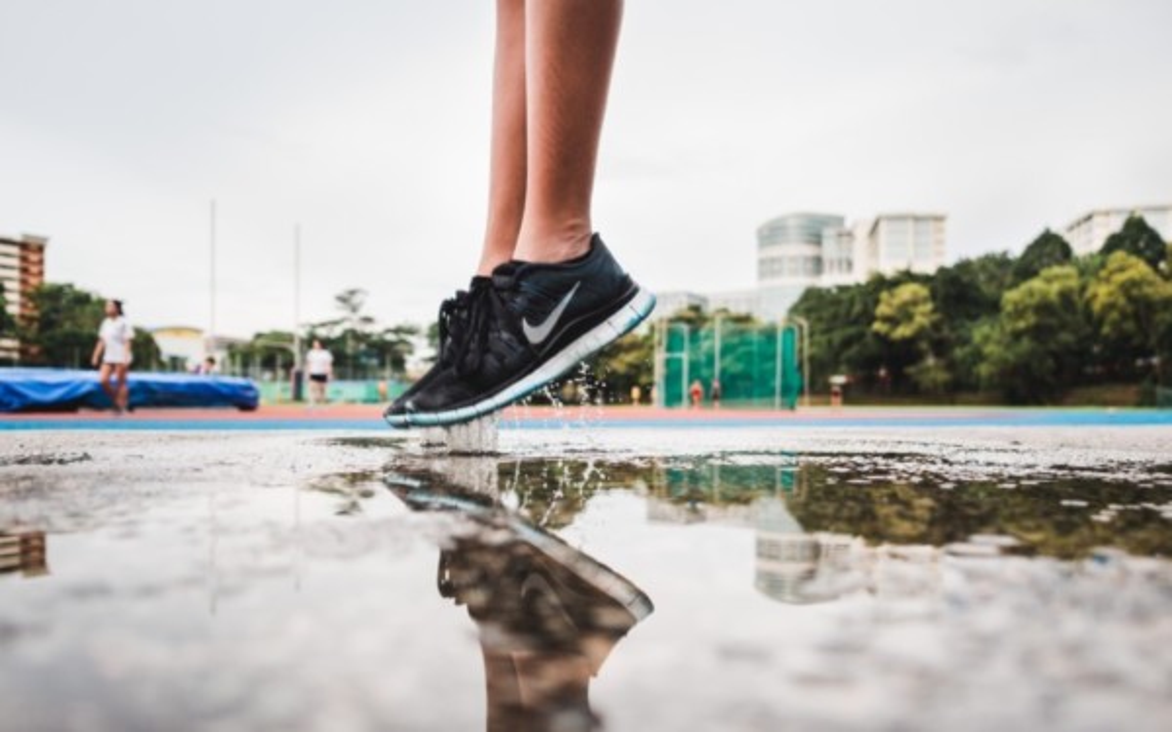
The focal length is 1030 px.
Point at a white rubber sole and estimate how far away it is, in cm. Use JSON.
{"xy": [542, 371], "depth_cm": 91.5}
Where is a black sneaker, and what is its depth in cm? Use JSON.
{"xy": [526, 336], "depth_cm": 91.3}
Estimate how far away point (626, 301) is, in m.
0.941
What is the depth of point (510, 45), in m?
1.061
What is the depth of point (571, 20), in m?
0.858
